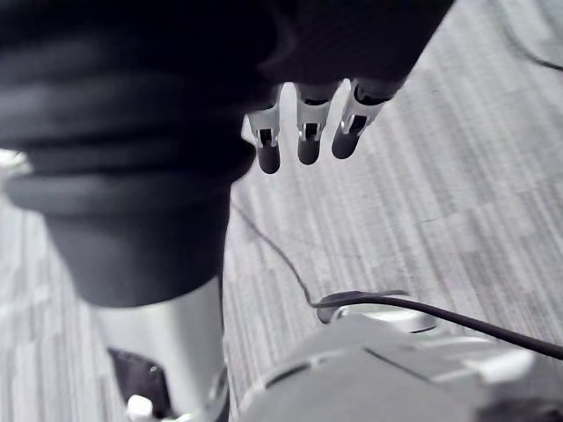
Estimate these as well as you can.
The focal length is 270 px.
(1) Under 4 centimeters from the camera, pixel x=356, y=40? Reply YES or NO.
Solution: NO
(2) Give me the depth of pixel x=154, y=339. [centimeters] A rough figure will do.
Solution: 10 centimeters
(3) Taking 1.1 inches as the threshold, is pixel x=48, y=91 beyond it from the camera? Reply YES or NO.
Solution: YES
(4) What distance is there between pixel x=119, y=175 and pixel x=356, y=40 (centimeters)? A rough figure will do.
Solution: 7 centimeters
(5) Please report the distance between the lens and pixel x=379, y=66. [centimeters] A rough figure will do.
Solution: 7 centimeters
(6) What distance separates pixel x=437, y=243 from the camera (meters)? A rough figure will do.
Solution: 0.60 meters
